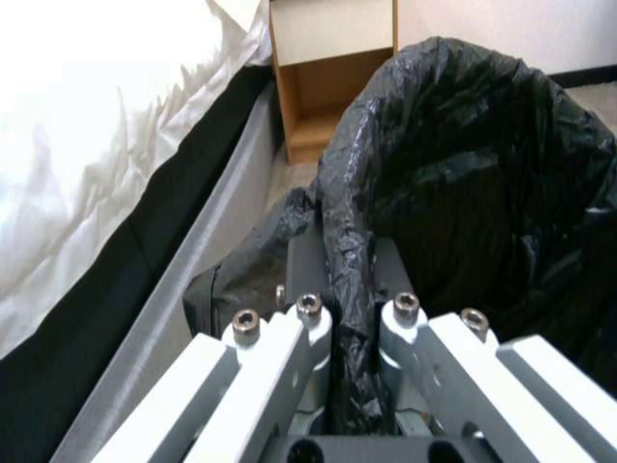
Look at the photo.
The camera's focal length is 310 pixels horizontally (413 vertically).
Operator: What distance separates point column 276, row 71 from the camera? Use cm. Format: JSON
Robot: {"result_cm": 100.8}
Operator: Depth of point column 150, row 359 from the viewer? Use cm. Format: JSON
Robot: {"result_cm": 48.7}
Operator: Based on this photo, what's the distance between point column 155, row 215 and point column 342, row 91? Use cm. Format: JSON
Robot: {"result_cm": 98.3}
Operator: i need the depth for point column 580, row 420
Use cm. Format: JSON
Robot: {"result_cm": 6.2}
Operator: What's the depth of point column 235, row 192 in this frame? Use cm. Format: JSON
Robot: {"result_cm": 77.5}
